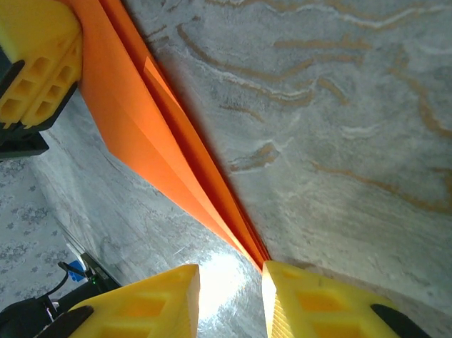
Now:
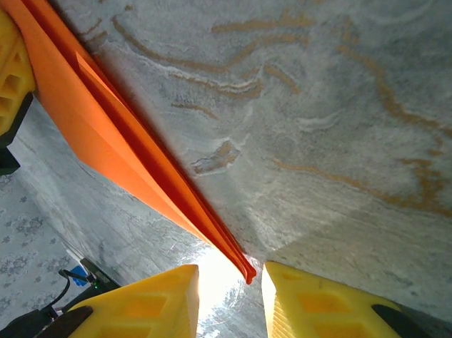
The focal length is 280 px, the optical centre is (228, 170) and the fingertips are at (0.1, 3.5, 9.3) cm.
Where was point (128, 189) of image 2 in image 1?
[155, 183]
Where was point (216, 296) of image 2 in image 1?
[225, 296]
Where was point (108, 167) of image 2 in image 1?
[139, 161]
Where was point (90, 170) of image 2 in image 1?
[117, 162]
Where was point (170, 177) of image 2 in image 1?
[208, 174]
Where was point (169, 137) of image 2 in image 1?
[211, 136]
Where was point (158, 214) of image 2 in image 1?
[181, 209]
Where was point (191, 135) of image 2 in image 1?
[233, 135]
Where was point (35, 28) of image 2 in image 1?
[101, 27]
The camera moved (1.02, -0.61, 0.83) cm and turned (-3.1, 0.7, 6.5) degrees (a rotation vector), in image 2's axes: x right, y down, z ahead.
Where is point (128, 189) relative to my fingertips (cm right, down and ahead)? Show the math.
Same point in image 1: (155, 183)
Lens distortion: small
With the camera's turn undone = (155, 183) rotated by (3.1, -0.7, -6.5) degrees = (153, 176)
Parallax in x = 153 - 128 = 25 px
Pixels from centre = 153 - 228 = -75 px
Depth = (focal length · move right - pixels from centre · move ahead) / parallax = (280 · 1.02 - (-75) · 0.83) / 25 = (285.6 - (-62.25)) / 25 = 347.85 / 25 = 13.9 cm
Right of the camera = (x - centre x) · depth / focal length = (128 - 228) · 13.9 / 280 = -5.0 cm
Down from the camera = (y - centre y) · depth / focal length = (189 - 170) · 13.9 / 280 = 0.9 cm
Offset = (right, down, depth) - fingertips = (-5.0, 0.9, 13.9) - (0.1, 3.5, 9.3) = (-5.1, -2.6, 4.6) cm
Between the fingers? no
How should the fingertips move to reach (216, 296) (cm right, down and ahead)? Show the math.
Same point in image 1: (225, 296)
Lens distortion: small
With the camera's turn undone = (225, 296) rotated by (3.1, -0.7, -6.5) degrees = (235, 278)
Parallax in x = 235 - 216 = 19 px
Pixels from centre = 235 - 228 = 7 px
Depth = (focal length · move right - pixels from centre · move ahead) / parallax = (280 · 1.02 - 7 · 0.83) / 19 = (285.6 - 5.81) / 19 = 279.79 / 19 = 14.7 cm
Right of the camera = (x - centre x) · depth / focal length = (216 - 228) · 14.7 / 280 = -0.6 cm
Down from the camera = (y - centre y) · depth / focal length = (296 - 170) · 14.7 / 280 = 6.6 cm
Offset = (right, down, depth) - fingertips = (-0.6, 6.6, 14.7) - (0.1, 3.5, 9.3) = (-0.7, 3.1, 5.4) cm
Between the fingers? no
